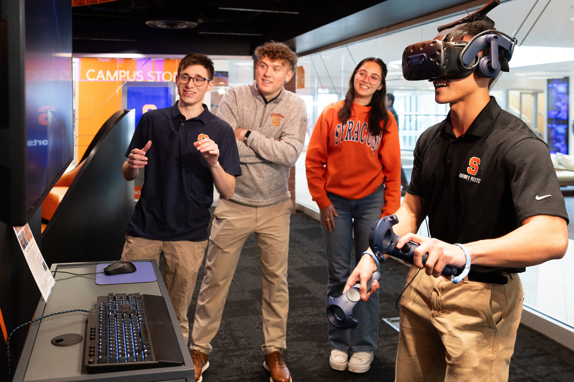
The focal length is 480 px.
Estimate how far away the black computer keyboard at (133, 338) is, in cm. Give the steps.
Endpoints: (82, 361), (184, 361)
True size ≈ 25.2 cm
Size in pixels = 184 - 82 = 102 px
Depth = focal length × true size / size in pixels = 480 × 25.2 / 102 = 118.6 cm
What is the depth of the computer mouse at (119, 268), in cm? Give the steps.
Endpoints: (103, 269), (134, 265)
True size ≈ 11.4 cm
Size in pixels = √((134 - 103)² + (269 - 265)²) = 31 px
Depth = focal length × true size / size in pixels = 480 × 11.4 / 31 = 176.5 cm
